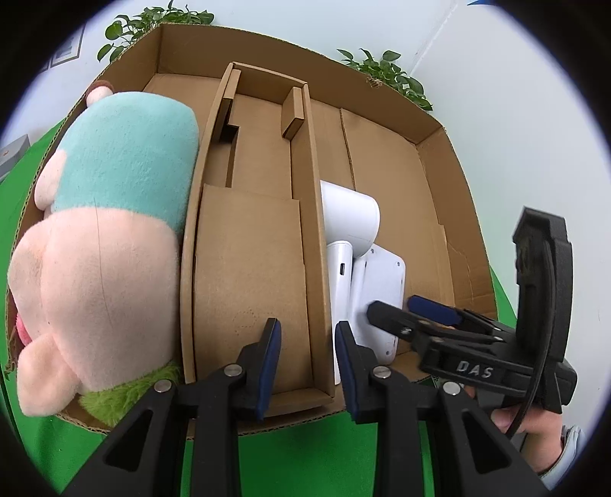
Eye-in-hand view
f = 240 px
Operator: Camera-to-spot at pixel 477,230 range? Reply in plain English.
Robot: Measured from the camera, the spot at pixel 477,230 is 265 millimeters away.
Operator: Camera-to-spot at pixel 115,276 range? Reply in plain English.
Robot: Measured from the camera, the spot at pixel 115,276 is 68 millimeters away.
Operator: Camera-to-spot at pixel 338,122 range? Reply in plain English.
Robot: Measured from the camera, the spot at pixel 338,122 is 284 millimeters away.
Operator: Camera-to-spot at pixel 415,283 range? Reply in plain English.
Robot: Measured from the camera, the spot at pixel 415,283 is 264 millimeters away.
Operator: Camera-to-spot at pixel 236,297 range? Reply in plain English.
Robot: Measured from the camera, the spot at pixel 236,297 is 124 millimeters away.
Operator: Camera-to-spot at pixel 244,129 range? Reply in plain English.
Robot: Measured from the camera, the spot at pixel 244,129 is 174 millimeters away.
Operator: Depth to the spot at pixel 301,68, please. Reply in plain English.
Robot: The spot at pixel 301,68 has a depth from the camera of 222 millimeters.
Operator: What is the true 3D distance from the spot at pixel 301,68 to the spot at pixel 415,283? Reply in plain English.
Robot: A straight line from the spot at pixel 301,68 to the spot at pixel 415,283 would be 310 millimeters long.
